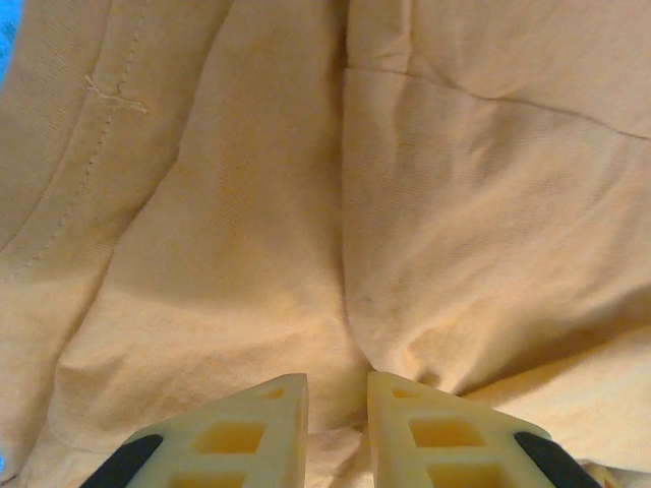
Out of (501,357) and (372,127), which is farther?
(501,357)

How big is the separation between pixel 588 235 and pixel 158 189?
4.54 inches

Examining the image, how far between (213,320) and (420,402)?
2.39 inches

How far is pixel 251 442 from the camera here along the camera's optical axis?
7.2 cm

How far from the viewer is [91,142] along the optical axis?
0.097 metres

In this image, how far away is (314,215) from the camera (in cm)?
10.0

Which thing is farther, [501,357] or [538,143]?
[501,357]

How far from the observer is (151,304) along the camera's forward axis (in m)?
0.105

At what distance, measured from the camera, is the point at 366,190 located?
92 mm

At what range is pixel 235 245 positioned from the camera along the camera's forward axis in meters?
0.101

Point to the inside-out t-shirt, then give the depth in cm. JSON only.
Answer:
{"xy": [255, 234], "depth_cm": 10.1}

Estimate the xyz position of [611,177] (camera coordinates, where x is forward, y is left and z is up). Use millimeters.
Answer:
(102, -73, 17)

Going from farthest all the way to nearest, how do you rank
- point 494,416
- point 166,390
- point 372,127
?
point 166,390, point 372,127, point 494,416

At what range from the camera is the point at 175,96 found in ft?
0.315

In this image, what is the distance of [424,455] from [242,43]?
88 mm

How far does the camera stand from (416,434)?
7.1 centimetres

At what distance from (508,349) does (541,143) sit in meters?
0.065

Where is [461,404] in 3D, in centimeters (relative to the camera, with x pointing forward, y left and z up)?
(7.2, -2.4, -2.9)
